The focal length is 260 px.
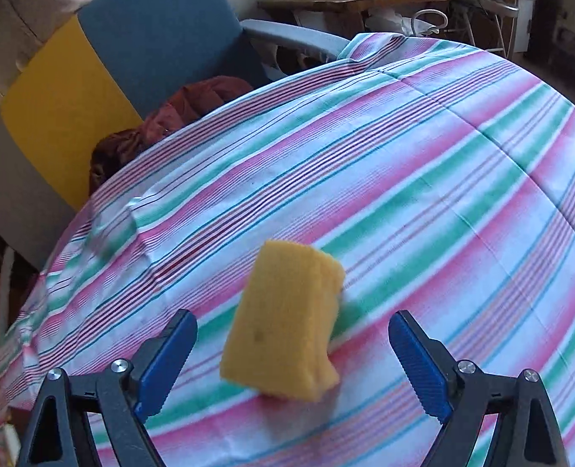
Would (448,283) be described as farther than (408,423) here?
Yes

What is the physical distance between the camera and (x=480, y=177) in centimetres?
16.6

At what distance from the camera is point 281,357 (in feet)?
0.35

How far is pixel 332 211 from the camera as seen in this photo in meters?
0.19

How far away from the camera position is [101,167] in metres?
0.39

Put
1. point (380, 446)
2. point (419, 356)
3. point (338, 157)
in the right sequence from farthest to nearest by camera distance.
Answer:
point (338, 157)
point (380, 446)
point (419, 356)

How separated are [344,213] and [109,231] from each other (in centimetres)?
24.4

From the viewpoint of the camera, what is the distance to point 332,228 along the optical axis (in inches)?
7.22

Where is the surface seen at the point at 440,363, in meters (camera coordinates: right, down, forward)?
(0.052, 0.044, 0.069)

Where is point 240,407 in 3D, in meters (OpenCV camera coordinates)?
(-0.031, 0.115, 0.141)

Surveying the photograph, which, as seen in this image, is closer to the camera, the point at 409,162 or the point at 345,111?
the point at 409,162

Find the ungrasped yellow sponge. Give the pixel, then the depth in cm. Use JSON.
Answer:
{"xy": [285, 323], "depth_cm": 11.2}

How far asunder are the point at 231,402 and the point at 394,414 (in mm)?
105

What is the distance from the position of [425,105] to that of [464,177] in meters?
0.10

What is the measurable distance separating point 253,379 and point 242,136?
0.23m

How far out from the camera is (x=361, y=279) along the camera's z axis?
161mm

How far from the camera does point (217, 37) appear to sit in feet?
1.76

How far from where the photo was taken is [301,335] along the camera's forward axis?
0.348ft
